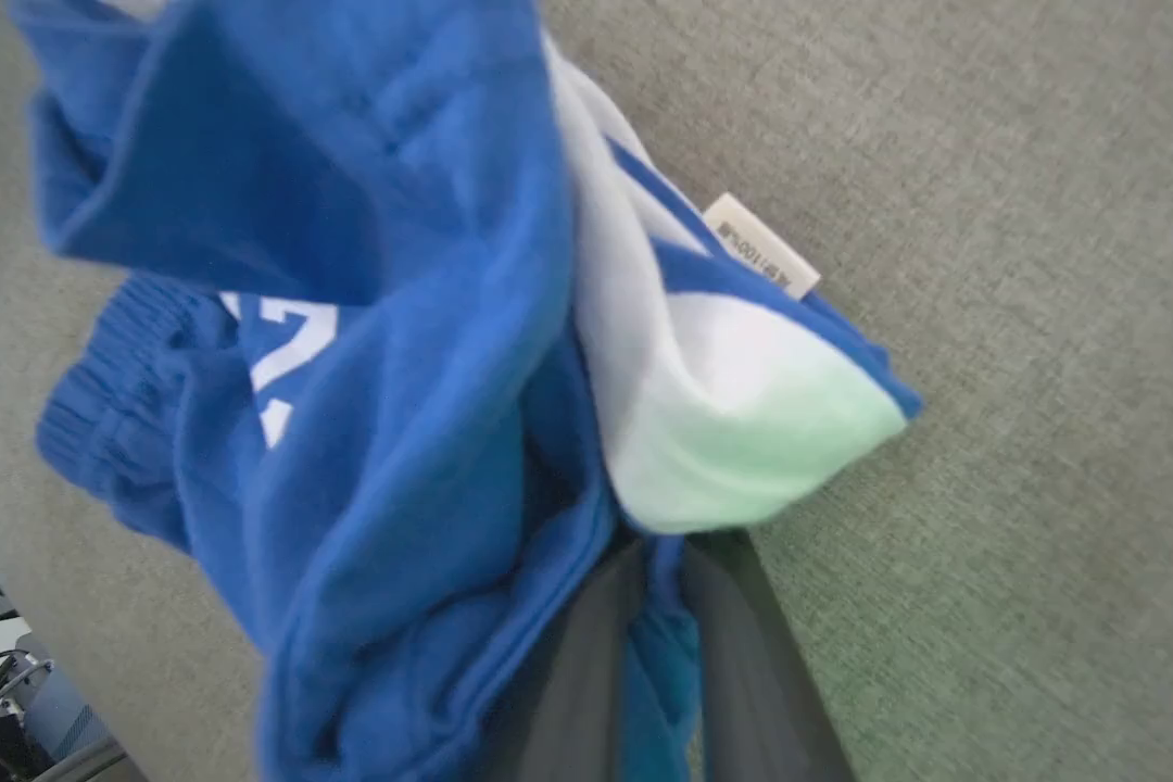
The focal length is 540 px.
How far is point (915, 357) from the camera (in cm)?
12.2
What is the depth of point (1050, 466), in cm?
11.5
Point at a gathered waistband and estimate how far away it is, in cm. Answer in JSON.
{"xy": [102, 402], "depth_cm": 10.7}
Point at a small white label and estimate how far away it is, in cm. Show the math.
Position in the image: (761, 244)
Edge pixels: (710, 204), (810, 292)
Span in pixels = sqrt((810 - 710)^2 + (292 - 204)^2) = 133 px
True span: about 3.3 cm
Depth = focal length * true span / span in pixels = 540 * 3.3 / 133 = 13.4 cm
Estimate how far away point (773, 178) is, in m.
0.134
